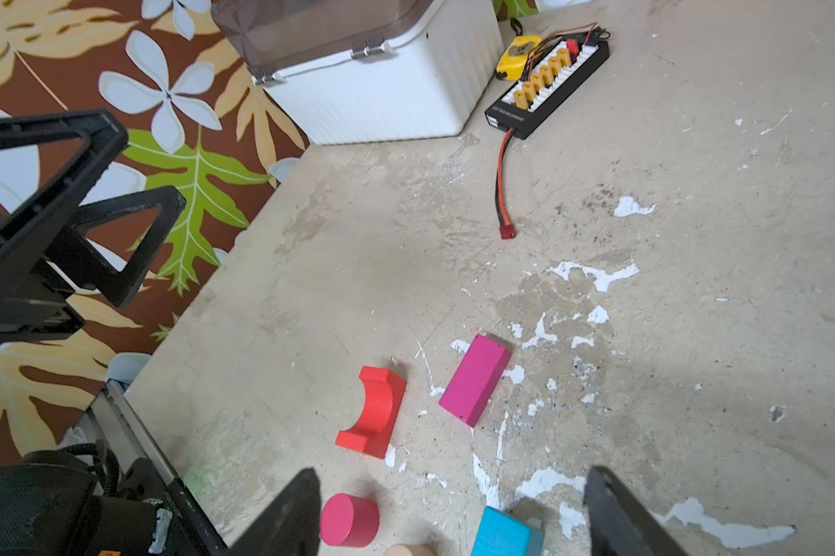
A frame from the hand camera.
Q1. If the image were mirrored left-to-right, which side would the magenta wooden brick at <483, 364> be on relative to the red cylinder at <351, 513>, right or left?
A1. left

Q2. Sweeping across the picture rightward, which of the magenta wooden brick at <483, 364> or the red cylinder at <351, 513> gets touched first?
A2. the red cylinder

